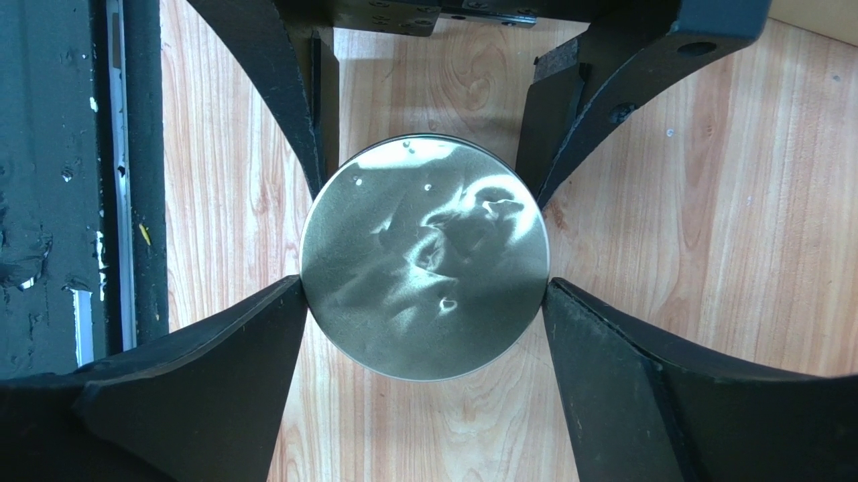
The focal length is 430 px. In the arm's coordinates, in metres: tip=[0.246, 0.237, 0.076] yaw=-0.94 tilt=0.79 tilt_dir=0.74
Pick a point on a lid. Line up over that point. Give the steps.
Lid: pixel (425, 256)
Going straight down, the gripper lands at: (421, 289)
Offset right in the image ≈ 0.002 m
Offset up in the image ≈ 0.013 m
Image right, in the arm's axes = (cos(yaw), sin(yaw)) = (cos(-0.94), sin(-0.94)) = (0.590, -0.808)
Image up, in the arm's axes = (-sin(yaw), cos(yaw)) = (0.808, 0.590)
Move = offset right × image right + offset up × image up = 0.002 × (0.590, -0.808) + 0.013 × (0.808, 0.590) = (0.012, 0.006) m
New position = tip + move = (0.246, 0.237) + (0.012, 0.006) = (0.258, 0.243) m
Length of the move = √(0.012² + 0.006²) = 0.013 m
Already lined up (within 0.02 m)? 0.013 < 0.02, so yes
